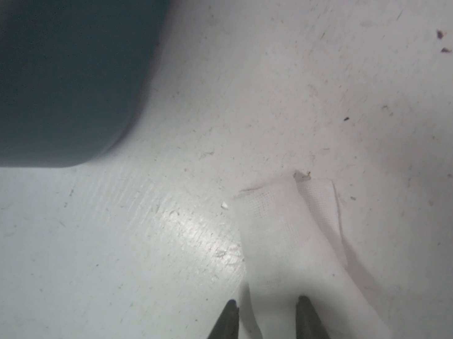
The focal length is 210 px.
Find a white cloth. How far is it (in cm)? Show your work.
Position in the image: (286, 213)
Edge pixels: (249, 289), (346, 260)
Span in the image = √((346 - 249)² + (289 - 260)²) = 101 px
Physical span ≈ 4.5 cm
Depth = focal length × physical span / span in the image = 210 × 4.5 / 101 = 9.4 cm
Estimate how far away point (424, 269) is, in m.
0.088
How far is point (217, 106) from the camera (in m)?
0.099
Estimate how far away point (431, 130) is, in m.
0.088
